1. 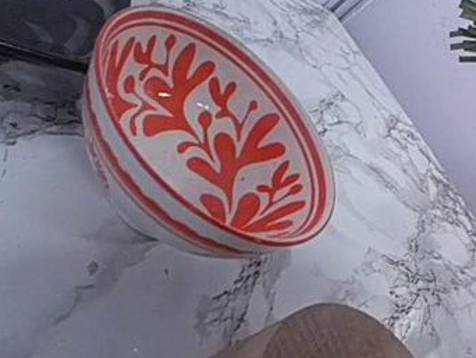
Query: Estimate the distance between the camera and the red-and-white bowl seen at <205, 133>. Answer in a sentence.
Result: In this image, the depth of the red-and-white bowl seen at <205, 133> is roughly 9.0 inches.
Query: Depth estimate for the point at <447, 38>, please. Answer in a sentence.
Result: By my estimate, the point at <447, 38> is 24.6 inches from the camera.
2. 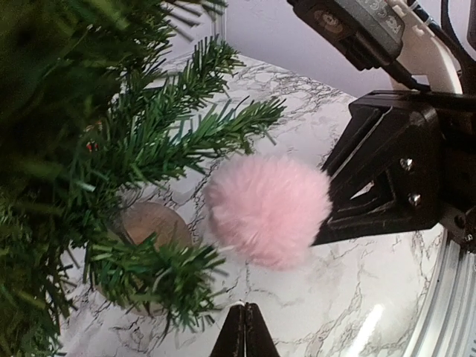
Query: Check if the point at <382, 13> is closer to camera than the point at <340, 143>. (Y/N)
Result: Y.
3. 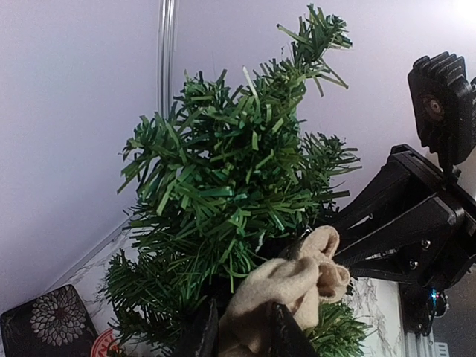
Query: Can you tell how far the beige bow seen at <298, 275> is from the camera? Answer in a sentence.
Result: The depth at the beige bow seen at <298, 275> is 3.7 inches.
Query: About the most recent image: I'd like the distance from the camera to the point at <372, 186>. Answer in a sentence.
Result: The point at <372, 186> lies at roughly 5.8 inches from the camera.
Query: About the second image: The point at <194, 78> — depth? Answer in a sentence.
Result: The point at <194, 78> lies at roughly 6.6 inches from the camera.
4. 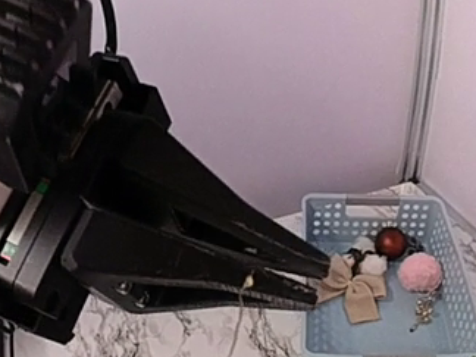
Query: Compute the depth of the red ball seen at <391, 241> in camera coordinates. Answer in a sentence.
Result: From where the picture was taken, the red ball seen at <391, 241> is about 27.7 inches away.
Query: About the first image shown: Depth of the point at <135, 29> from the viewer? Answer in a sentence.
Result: The camera is separated from the point at <135, 29> by 7.2 inches.
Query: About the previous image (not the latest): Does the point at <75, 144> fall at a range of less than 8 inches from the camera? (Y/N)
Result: N.
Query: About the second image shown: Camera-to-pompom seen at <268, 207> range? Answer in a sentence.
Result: Measured from the camera, the pompom seen at <268, 207> is 3.7 inches away.
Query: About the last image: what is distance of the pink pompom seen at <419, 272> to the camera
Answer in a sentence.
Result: The image puts the pink pompom seen at <419, 272> at a depth of 25.4 inches.
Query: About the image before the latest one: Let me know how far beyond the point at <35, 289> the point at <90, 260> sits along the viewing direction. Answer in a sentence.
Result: The offset in depth of the point at <90, 260> relative to the point at <35, 289> is 4.8 inches.
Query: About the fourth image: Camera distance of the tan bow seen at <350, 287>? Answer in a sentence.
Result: The range from the camera to the tan bow seen at <350, 287> is 26.2 inches.
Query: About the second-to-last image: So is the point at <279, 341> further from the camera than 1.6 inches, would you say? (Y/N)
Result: Y.
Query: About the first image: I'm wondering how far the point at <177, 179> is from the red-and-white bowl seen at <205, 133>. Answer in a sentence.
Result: The distance separating the red-and-white bowl seen at <205, 133> and the point at <177, 179> is roughly 1.2 inches.
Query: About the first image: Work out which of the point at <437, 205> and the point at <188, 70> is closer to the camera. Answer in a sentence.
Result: Of the point at <437, 205> and the point at <188, 70>, the one in front from the camera's view is the point at <188, 70>.
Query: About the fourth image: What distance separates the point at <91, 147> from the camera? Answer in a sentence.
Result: The point at <91, 147> has a depth from the camera of 6.2 inches.
